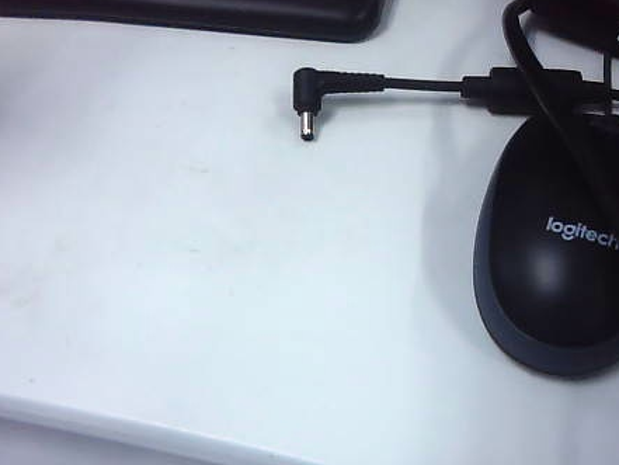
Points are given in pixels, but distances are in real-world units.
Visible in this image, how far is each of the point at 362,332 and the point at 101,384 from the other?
0.083 meters

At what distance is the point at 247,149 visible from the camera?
0.264 metres

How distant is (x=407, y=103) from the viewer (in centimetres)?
27.7

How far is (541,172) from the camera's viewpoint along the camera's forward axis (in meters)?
0.196

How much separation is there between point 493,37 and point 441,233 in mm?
125

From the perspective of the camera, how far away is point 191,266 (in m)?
0.228

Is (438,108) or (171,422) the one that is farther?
(438,108)

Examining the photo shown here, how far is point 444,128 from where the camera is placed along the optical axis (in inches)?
10.49

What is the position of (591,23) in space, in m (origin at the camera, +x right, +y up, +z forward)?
(0.127, 0.094, 0.285)

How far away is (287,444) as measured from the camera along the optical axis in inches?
7.30

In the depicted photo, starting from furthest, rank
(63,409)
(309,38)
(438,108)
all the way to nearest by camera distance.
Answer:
(309,38) > (438,108) > (63,409)

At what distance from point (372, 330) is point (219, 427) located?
0.057m

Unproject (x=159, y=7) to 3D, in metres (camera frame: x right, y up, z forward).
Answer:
(-0.070, 0.106, 0.314)

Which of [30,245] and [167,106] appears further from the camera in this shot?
[167,106]

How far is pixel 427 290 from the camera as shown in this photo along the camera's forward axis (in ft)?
0.709

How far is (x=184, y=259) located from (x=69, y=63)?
130 millimetres

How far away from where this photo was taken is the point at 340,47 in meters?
0.305
